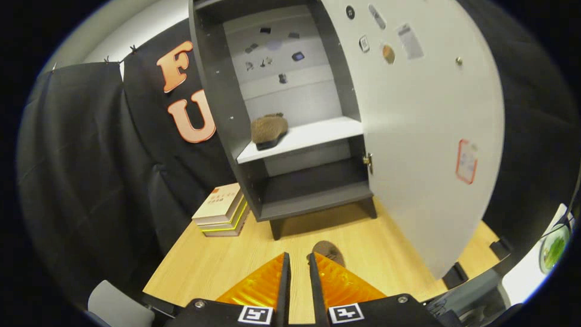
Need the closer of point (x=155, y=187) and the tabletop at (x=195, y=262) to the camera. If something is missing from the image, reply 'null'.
Pretty sure it's the tabletop at (x=195, y=262).
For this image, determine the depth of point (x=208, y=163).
95.9 centimeters, roughly.
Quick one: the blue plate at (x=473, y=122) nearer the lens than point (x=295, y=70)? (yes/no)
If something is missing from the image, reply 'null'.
null
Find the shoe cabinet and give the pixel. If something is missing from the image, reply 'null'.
(x=219, y=106)
